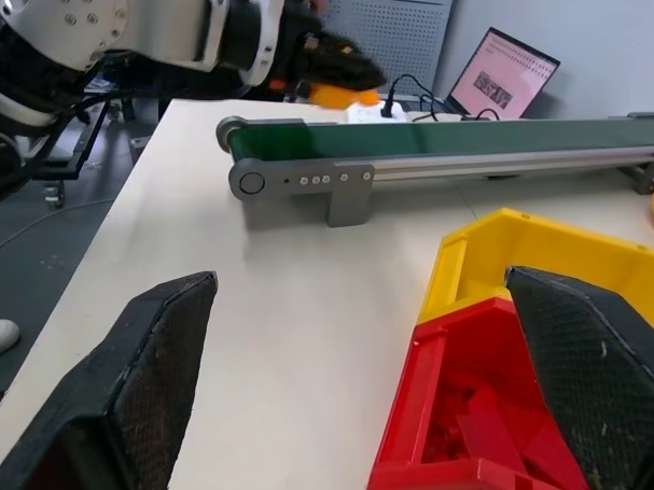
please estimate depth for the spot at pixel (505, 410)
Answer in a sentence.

It's 27.7 cm away.

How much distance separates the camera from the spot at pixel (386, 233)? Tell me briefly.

44.9 cm from the camera.

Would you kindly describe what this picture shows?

A robot gripper's two dark fingers frame a pale tabletop with red and yellow bins, a green conveyor belt, another robotic arm and an open laptop.

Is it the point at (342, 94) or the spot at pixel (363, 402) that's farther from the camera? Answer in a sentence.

The point at (342, 94) is further.

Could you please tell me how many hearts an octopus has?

An octopus has three hearts.

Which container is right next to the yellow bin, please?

A red bin is right next to the yellow bin.

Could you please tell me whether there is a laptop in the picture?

Yes, there is.

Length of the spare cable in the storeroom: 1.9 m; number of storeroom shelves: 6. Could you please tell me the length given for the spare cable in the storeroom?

1.9 m

